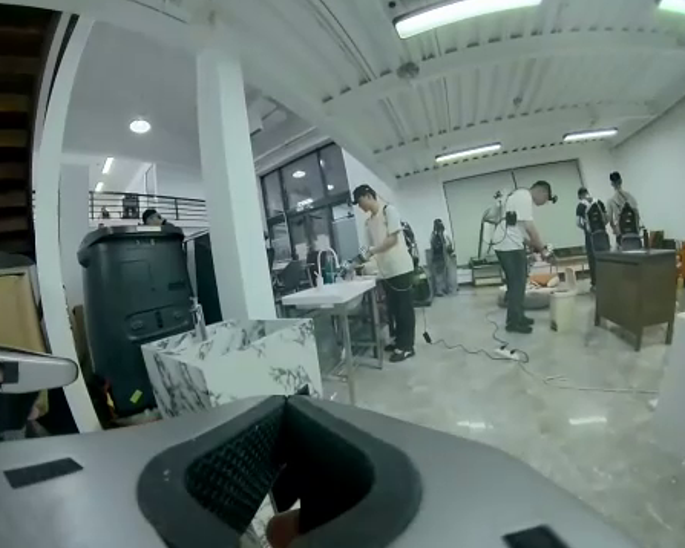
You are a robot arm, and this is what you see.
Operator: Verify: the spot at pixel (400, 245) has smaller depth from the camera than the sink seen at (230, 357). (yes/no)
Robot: No
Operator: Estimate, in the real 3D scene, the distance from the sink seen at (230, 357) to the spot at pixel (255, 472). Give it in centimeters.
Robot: 50.5
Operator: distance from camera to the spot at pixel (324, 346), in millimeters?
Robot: 2055
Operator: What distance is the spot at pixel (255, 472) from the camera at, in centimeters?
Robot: 6.3
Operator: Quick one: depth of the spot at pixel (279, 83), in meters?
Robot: 1.811
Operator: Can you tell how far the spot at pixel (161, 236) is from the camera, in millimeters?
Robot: 979
